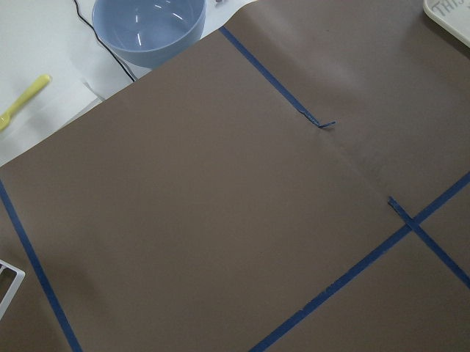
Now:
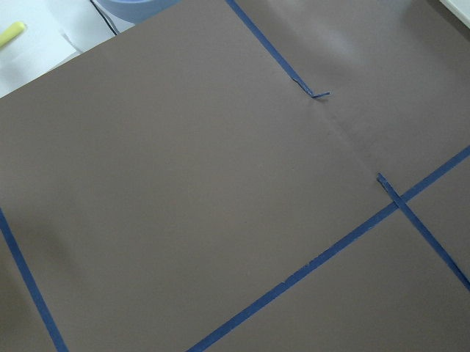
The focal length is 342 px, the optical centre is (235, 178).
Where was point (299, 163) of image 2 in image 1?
[310, 192]
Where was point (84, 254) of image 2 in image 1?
[110, 290]
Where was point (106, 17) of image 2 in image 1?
[124, 65]
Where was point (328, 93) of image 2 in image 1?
[334, 122]
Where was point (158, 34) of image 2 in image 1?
[171, 79]
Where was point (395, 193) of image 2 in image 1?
[407, 215]
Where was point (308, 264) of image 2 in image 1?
[325, 291]
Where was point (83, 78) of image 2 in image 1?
[104, 124]
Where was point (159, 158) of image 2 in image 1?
[177, 195]
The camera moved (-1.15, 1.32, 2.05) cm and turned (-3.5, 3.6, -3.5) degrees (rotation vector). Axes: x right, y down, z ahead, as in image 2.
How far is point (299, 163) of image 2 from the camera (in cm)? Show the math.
Same point in image 1: (310, 192)
Lens distortion: small
With the camera's turn undone = (310, 192) rotated by (3.5, -3.6, 3.5) degrees = (287, 175)
Shift in x = 287 − 299 = -12 px
Pixels from centre = 287 − 235 = 52 px
Depth = (focal length × move right − pixels from centre × move ahead) / shift = (342 × (-1.15) − 52 × 2.05) / (-12) = (-393.3 − 106.6) / (-12) = -499.9 / (-12) = 41.7 cm
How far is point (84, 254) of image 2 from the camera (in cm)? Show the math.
Same point in image 1: (110, 290)
Lens distortion: small
With the camera's turn undone = (110, 290) rotated by (3.5, -3.6, 3.5) degrees = (81, 261)
Shift in y = 261 − 254 = 7 px, too small to triangulate
Depth ≈ 39.0 cm
